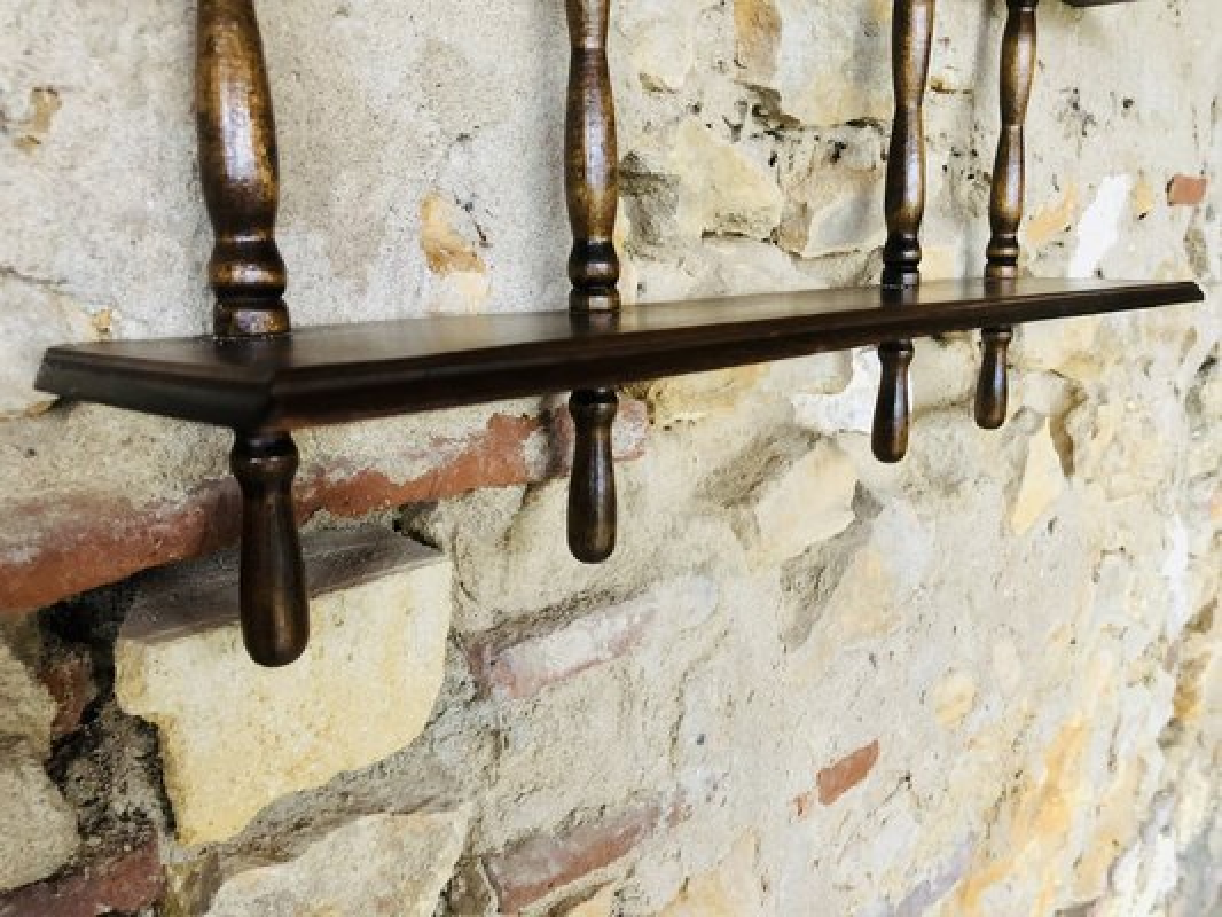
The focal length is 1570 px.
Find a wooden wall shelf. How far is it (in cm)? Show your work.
Location: (542, 354)
Opposite edges: (47, 390), (1193, 290)
Apparent span = √((1193 − 47)² + (390 − 290)²) = 1150 px
Actual span ≈ 46.5 cm
Depth = focal length × actual span / apparent span = 1570 × 46.5 / 1150 = 63.5 cm
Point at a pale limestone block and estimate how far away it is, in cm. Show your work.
Location: (296, 702)
Opposite edges: (159, 737), (448, 597)
Apparent span = √((448 − 159)² + (737 − 597)²) = 321 px
Actual span ≈ 15.1 cm
Depth = focal length × actual span / apparent span = 1570 × 15.1 / 321 = 73.9 cm
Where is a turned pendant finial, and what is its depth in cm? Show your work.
Location: (271, 551)
Opposite edges: (262, 434), (278, 663)
Apparent span = √((278 − 262)² + (663 − 434)²) = 230 px
Actual span ≈ 9.0 cm
Depth = focal length × actual span / apparent span = 1570 × 9.0 / 230 = 61.4 cm
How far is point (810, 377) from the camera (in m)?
1.038
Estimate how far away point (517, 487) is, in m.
0.845
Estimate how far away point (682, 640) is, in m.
0.944
